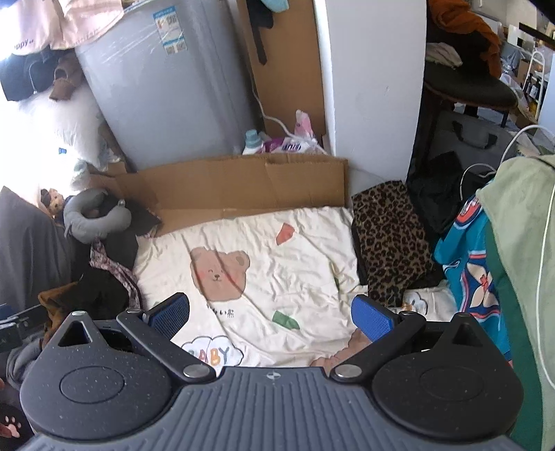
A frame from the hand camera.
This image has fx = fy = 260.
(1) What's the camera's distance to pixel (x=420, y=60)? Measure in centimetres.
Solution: Roughly 43 cm.
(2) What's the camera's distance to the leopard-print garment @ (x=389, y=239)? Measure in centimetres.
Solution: Roughly 65 cm.
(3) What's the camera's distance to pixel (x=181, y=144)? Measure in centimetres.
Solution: Roughly 78 cm.
